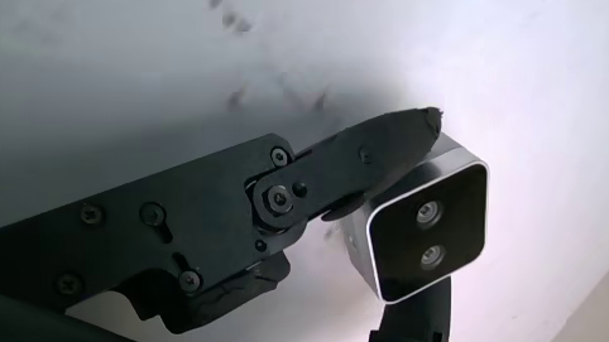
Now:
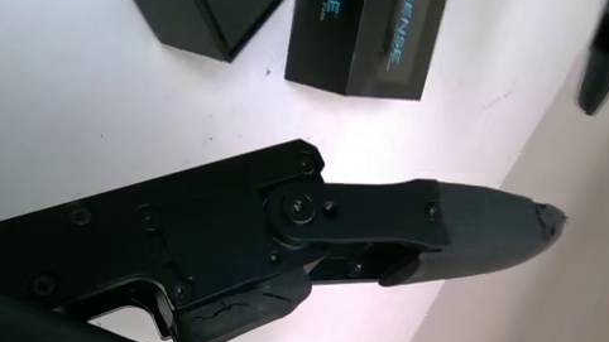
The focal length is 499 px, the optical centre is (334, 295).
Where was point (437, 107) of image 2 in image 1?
out of view
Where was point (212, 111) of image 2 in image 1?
out of view
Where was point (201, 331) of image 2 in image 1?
on the gripper
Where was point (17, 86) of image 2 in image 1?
out of view
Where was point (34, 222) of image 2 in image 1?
on the gripper
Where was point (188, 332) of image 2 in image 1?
on the gripper
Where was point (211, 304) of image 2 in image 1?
on the gripper
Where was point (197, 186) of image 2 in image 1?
on the gripper
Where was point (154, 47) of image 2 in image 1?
out of view
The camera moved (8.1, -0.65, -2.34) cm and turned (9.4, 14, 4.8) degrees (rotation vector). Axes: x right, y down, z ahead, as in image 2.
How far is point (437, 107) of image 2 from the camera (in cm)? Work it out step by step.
In image 1: out of view, so can't triangulate
Estimated depth ≈ 39.5 cm
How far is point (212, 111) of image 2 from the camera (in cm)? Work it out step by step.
In image 1: out of view, so can't triangulate
Estimated depth ≈ 21.6 cm
